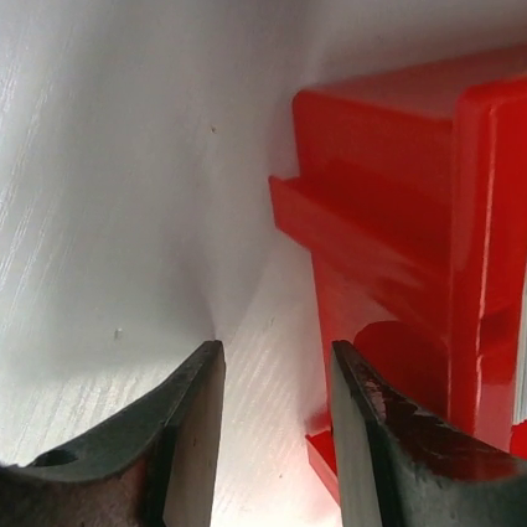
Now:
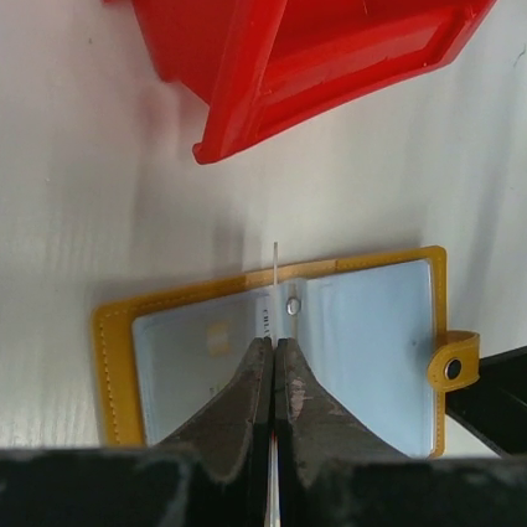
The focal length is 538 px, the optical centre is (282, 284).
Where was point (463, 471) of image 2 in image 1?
on the gripper
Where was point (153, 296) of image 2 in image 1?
out of view
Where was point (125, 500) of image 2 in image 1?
on the gripper
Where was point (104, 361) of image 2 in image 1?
out of view
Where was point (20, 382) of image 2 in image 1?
out of view
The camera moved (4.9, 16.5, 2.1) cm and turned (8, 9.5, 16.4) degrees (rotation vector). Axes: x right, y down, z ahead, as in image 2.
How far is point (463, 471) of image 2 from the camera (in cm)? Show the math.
Same point in image 1: it moves with the camera, so can't triangulate
Depth ≈ 3.2 cm
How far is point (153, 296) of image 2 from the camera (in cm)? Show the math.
Same point in image 1: out of view, so can't triangulate
Depth ≈ 17.6 cm
